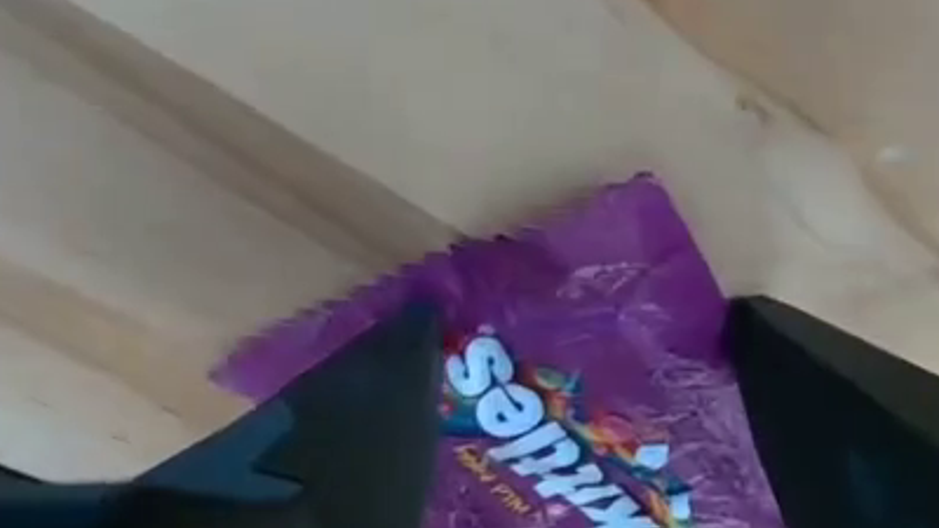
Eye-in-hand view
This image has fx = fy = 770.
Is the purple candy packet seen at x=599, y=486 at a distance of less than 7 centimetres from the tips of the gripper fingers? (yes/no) Yes.
